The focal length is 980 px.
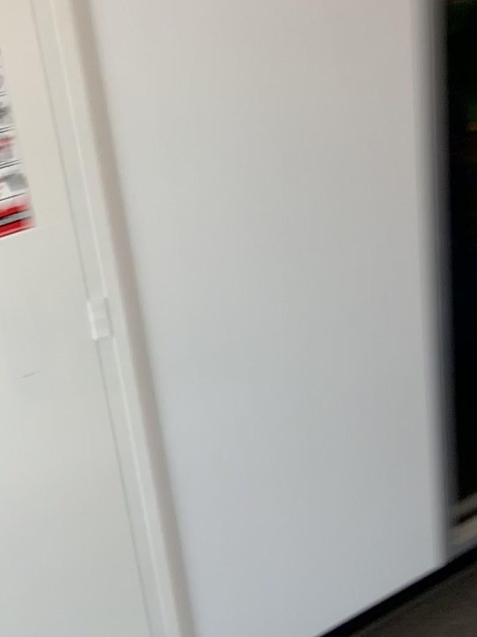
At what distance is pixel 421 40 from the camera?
5.40ft

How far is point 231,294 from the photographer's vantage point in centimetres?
160

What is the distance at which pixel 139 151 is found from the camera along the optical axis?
141 cm

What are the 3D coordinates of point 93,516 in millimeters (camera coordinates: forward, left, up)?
(1584, 232, -314)

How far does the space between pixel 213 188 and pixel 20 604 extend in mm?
715

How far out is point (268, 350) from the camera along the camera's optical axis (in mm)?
1686

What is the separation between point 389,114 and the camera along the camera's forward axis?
1.65 metres

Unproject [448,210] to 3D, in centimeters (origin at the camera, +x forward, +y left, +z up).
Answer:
(251, -53, 27)

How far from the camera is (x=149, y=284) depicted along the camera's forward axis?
4.93 ft

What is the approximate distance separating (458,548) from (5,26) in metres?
1.53

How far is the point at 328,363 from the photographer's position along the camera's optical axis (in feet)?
5.83

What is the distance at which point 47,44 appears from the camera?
127 cm

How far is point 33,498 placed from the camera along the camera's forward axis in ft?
4.93

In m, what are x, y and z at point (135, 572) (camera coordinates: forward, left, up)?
(1.68, 0.17, -0.42)

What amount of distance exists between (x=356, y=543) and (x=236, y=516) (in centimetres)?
33
